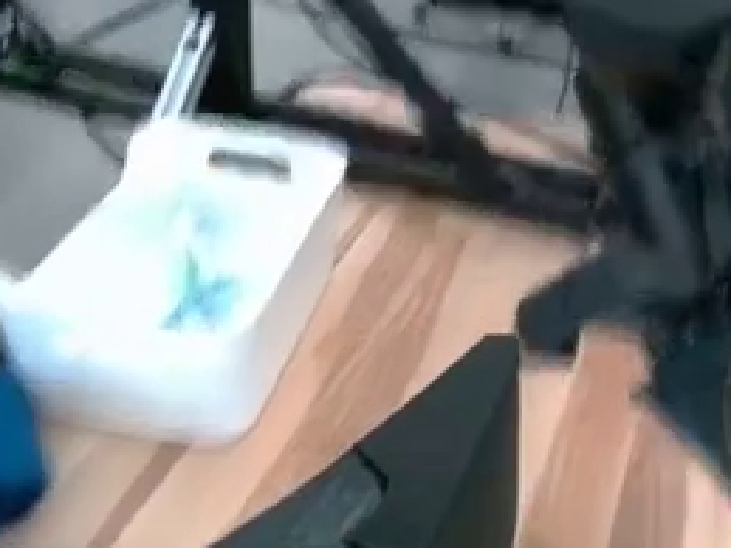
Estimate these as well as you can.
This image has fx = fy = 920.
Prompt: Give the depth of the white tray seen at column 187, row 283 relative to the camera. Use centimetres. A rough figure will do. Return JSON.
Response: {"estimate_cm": 58}

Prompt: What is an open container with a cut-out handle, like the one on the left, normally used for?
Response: Holding or carrying things

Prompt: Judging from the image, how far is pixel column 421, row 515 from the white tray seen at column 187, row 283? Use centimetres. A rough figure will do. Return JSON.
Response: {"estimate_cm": 53}

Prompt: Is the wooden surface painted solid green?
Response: No, the wooden surface has light and darker brown stripes.

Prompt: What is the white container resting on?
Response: A striped wooden surface

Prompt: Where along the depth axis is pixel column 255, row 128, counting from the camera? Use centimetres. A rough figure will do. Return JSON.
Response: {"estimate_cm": 75}

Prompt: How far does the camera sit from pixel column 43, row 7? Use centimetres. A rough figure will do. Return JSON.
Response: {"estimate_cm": 309}

